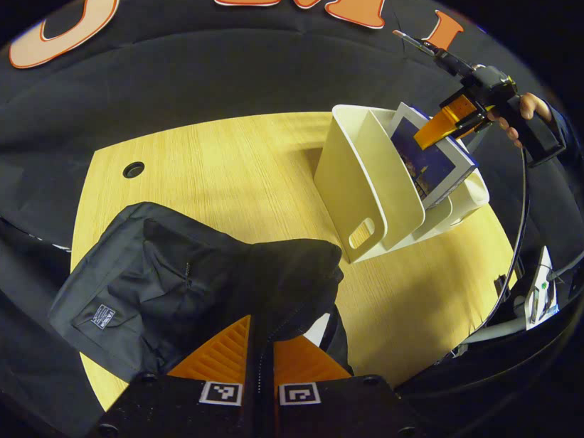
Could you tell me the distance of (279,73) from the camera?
0.476 metres

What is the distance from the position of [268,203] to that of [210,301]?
25.5 centimetres

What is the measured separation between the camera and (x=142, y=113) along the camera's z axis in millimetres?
430

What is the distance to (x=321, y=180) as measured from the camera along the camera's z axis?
489 millimetres

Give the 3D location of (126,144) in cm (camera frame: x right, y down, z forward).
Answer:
(-46.1, -25.9, 49.8)

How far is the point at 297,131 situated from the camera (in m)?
0.610

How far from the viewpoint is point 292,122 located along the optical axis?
0.630 metres

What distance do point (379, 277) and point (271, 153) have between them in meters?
0.410

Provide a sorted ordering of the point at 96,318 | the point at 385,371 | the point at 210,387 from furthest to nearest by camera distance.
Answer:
1. the point at 385,371
2. the point at 96,318
3. the point at 210,387

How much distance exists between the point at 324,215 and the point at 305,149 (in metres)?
0.222

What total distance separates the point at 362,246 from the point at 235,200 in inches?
10.63

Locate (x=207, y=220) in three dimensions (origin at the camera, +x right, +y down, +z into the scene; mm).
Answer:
(-164, 3, 422)

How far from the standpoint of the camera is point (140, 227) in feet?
1.059

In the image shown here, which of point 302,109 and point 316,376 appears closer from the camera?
point 316,376

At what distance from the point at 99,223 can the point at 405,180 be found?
0.634m

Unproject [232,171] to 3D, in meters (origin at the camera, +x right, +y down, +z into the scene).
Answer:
(-0.134, -0.125, 0.499)

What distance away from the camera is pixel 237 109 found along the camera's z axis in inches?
22.01

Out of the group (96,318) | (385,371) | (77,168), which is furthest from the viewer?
(77,168)

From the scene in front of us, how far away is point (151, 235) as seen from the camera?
1.037 ft

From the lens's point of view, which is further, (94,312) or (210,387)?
(94,312)

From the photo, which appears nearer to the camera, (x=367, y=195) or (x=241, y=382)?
(x=241, y=382)

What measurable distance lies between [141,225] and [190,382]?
35.1cm

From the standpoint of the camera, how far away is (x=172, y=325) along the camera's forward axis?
266 millimetres
